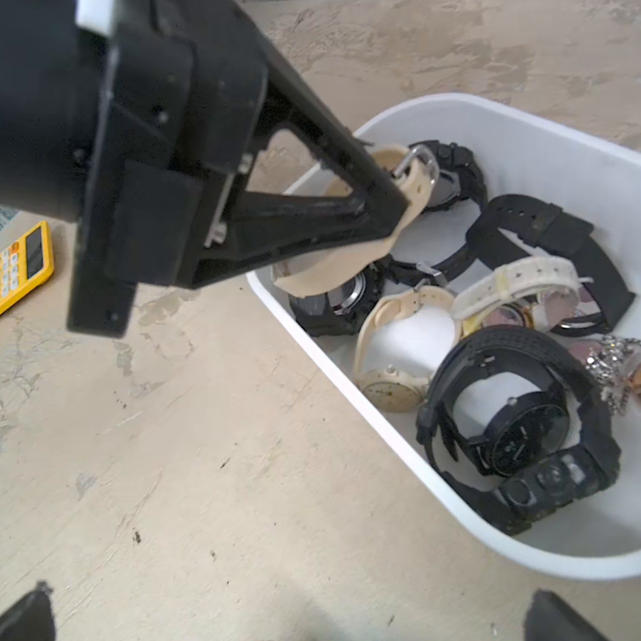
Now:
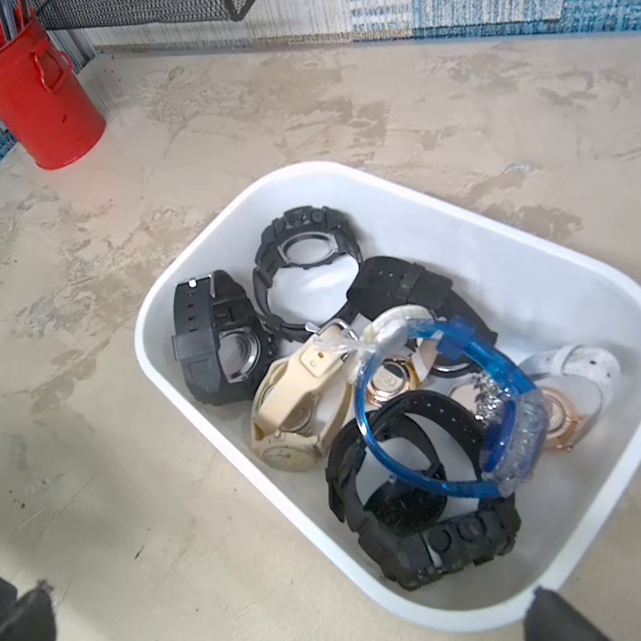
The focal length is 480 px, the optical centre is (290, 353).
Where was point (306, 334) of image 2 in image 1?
[417, 274]
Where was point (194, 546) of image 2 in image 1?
[277, 465]
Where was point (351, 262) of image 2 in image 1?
[473, 207]
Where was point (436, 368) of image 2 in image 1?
[560, 325]
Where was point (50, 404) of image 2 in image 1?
[156, 319]
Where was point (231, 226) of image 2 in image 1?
hidden
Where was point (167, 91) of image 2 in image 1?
[293, 33]
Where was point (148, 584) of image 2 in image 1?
[230, 493]
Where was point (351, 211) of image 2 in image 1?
[483, 148]
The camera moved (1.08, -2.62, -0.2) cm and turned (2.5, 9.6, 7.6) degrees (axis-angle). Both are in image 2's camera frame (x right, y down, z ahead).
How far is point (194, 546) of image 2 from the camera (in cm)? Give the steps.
Same point in image 1: (277, 465)
Lens distortion: small, but non-square pixels can throw off triangulation
Depth by eye ≈ 27.6 cm
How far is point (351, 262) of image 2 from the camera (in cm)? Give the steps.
Same point in image 1: (473, 207)
Lens distortion: small, but non-square pixels can throw off triangulation
Depth by eye ≈ 34.1 cm
